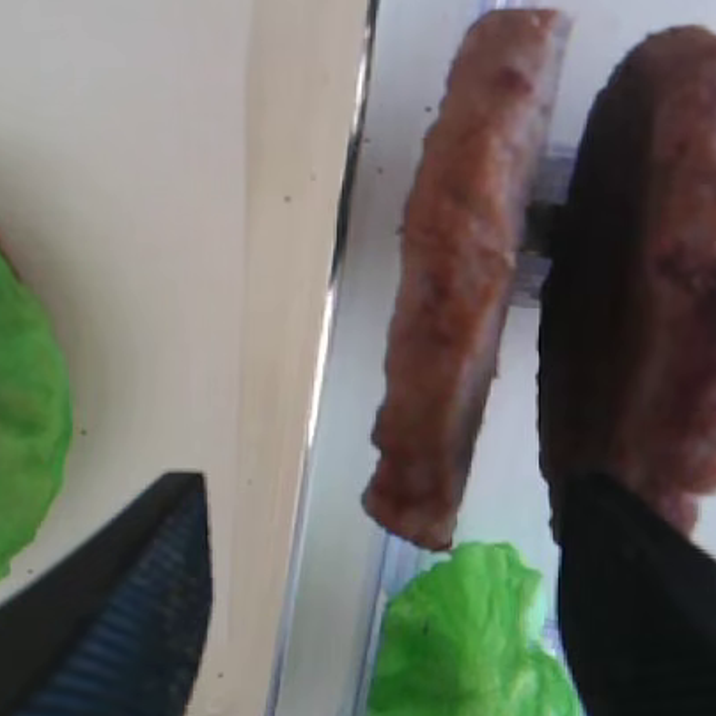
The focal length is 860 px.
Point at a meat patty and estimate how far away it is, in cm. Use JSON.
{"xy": [484, 140], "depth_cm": 11.5}
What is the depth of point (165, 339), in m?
0.214
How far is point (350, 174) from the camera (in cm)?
19.9
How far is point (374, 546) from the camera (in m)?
0.236
